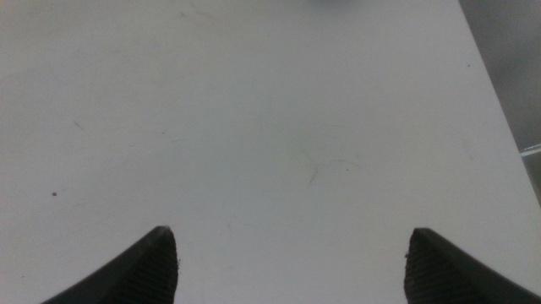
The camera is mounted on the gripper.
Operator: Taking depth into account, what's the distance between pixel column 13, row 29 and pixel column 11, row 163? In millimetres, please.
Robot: That's roughly 129 millimetres.
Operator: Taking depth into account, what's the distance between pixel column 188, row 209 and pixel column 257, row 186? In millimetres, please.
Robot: That's roughly 61 millimetres.
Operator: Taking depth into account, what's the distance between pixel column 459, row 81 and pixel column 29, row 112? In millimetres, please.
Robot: That's roughly 383 millimetres.
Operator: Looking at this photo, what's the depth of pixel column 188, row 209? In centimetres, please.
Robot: Depth: 32.3 centimetres.
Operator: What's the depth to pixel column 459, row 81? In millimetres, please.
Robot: About 329 millimetres.
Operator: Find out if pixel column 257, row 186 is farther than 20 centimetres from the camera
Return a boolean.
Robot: true
